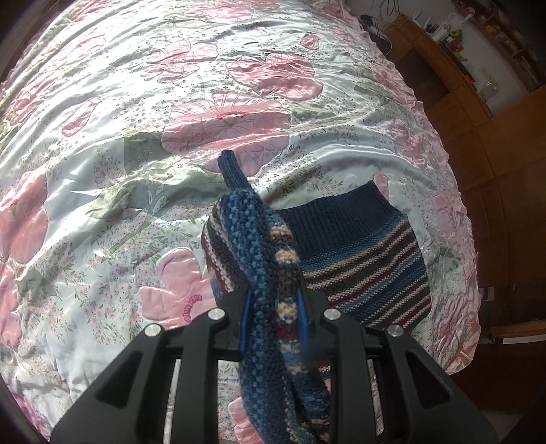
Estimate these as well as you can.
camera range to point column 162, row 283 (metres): 0.245
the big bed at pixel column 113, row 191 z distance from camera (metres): 0.235
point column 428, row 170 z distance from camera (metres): 0.434
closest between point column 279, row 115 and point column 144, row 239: point column 144, row 239
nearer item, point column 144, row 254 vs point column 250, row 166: point column 144, row 254
